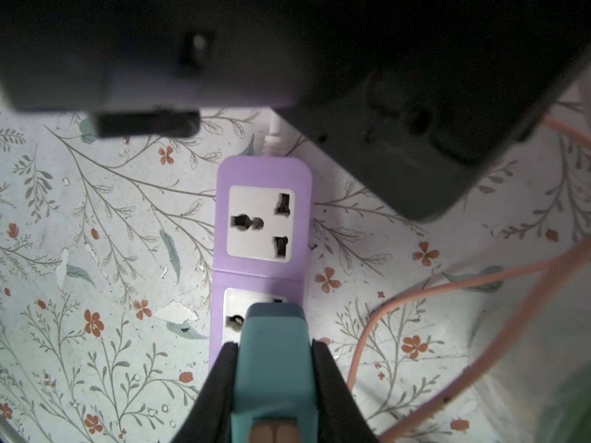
Which of the spot at (76, 307) and the spot at (354, 269) is the camera farther from?
Answer: The spot at (76, 307)
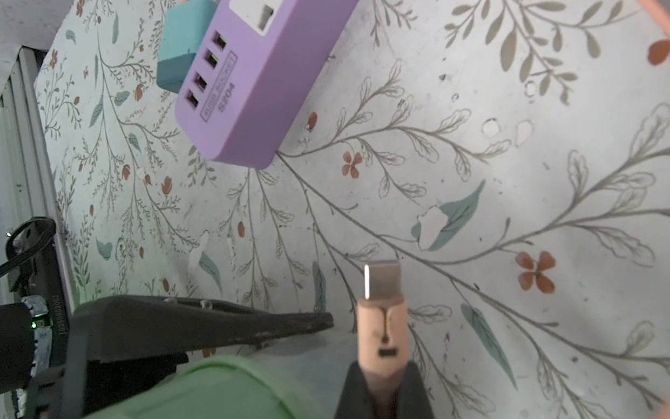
Which of the spot at (607, 370) and the spot at (472, 5) is the camera farther from?
Answer: The spot at (472, 5)
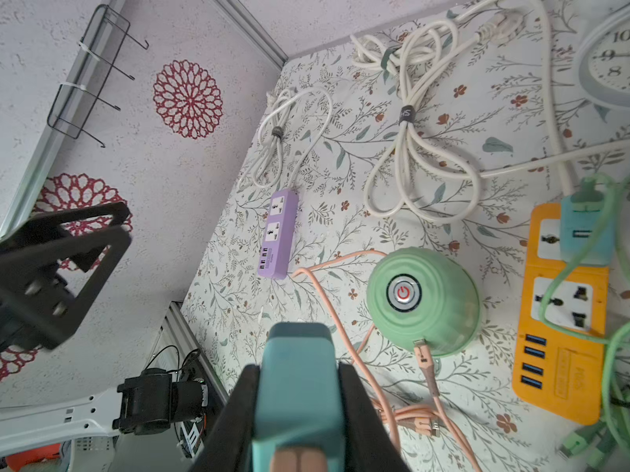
Which of the spot at (516, 28) and the spot at (219, 71) is the camera farther from?
Answer: The spot at (219, 71)
